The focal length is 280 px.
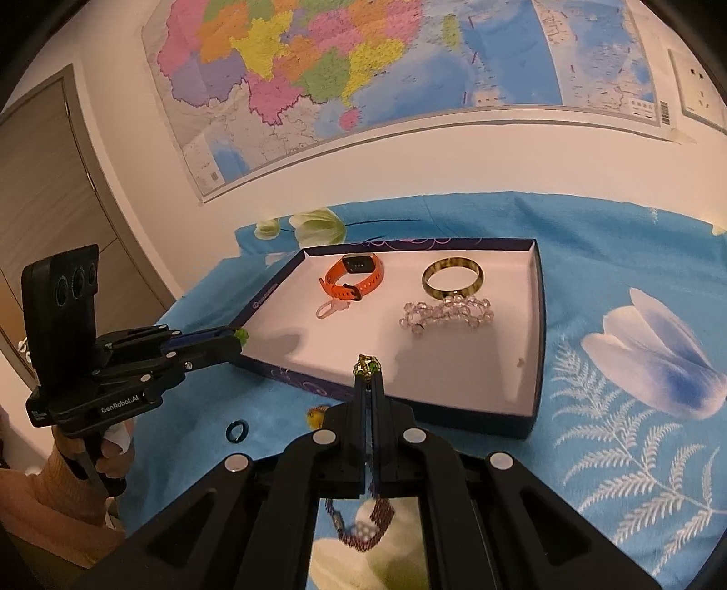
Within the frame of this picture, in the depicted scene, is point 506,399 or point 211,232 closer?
point 506,399

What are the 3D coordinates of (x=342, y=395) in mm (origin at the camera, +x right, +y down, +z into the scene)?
(-16, 59, 194)

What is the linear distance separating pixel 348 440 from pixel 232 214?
0.67 meters

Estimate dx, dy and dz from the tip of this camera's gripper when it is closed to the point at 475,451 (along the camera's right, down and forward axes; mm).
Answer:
(65, 47, 16)

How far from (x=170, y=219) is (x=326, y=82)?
2.676 feet

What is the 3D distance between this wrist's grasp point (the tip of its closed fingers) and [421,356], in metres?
0.10

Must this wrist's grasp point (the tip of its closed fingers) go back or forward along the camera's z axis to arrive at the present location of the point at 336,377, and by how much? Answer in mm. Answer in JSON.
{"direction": "forward", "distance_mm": 97}

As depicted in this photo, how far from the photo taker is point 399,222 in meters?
0.38

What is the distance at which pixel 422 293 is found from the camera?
10.65 inches

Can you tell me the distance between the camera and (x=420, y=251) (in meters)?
0.30

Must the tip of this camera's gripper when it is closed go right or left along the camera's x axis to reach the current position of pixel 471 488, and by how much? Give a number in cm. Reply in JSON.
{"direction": "right", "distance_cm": 2.9}

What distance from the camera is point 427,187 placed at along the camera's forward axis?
347 mm

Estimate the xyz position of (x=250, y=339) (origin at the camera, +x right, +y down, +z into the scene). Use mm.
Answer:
(-133, 29, 302)

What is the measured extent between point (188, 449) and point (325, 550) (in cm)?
16.9

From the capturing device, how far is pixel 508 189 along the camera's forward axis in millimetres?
291

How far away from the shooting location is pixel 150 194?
0.74 metres

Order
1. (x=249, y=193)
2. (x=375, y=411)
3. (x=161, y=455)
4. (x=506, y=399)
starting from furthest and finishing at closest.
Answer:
(x=249, y=193) > (x=161, y=455) > (x=506, y=399) > (x=375, y=411)

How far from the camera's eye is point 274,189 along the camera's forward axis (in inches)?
18.87

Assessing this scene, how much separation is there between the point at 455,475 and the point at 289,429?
0.17 meters

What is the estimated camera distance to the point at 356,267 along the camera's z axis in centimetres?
33.0

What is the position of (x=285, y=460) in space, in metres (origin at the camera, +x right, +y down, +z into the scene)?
(-0.021, 0.039, 0.065)

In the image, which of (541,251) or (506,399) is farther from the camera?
(541,251)

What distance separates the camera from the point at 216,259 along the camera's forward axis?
0.79 metres

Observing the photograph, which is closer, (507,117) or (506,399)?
(506,399)

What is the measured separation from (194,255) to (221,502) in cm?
103.2

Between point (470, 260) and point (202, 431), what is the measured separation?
32.0 centimetres

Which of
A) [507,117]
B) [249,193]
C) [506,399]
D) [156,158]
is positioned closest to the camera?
[506,399]
